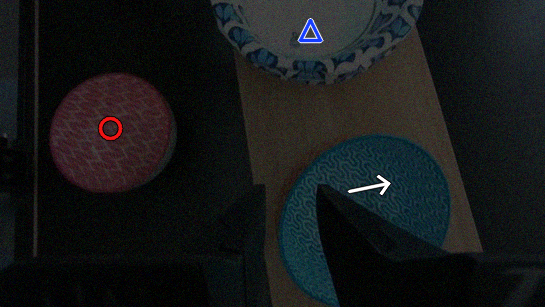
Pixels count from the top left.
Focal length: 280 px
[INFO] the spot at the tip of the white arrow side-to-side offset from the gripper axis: 82 millimetres right
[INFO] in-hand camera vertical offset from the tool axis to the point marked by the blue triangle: 73 millimetres up
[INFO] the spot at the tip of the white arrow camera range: 219 millimetres
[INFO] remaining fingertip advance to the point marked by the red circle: 207 millimetres
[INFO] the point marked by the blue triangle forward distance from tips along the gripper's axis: 195 millimetres
